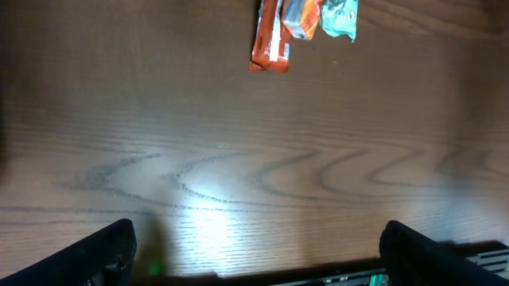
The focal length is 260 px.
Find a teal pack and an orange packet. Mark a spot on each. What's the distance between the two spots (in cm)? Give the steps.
Teal pack: at (338, 18), depth ≈ 30.0 cm
Orange packet: at (271, 48), depth ≈ 30.7 cm
Gap across the image ≈ 8.4 cm
Depth gap = 30.7 - 30.0 = 0.7 cm
Distance = √(gap across the image² + depth gap²) = √(8.4² + 0.7²) = 8.4 cm
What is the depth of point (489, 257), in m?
0.513
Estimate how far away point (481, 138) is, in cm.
45.9
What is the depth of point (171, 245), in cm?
36.4
